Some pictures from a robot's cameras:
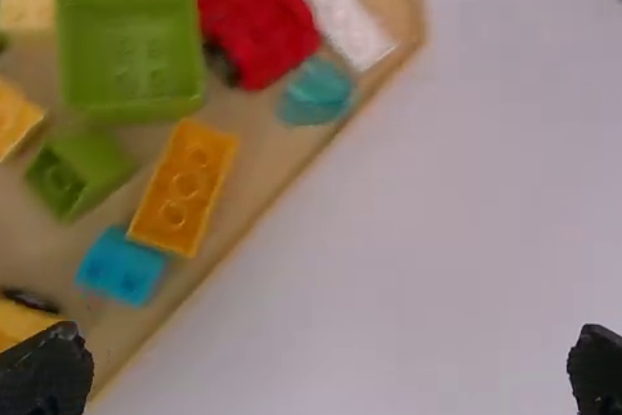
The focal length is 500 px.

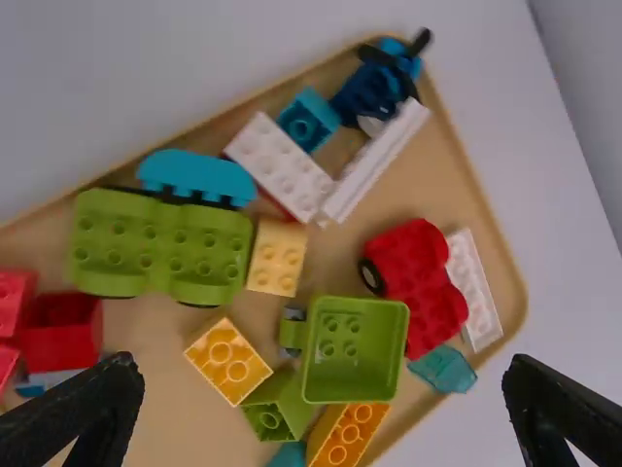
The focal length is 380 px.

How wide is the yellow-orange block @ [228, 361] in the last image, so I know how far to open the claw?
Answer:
About 3.3 cm.
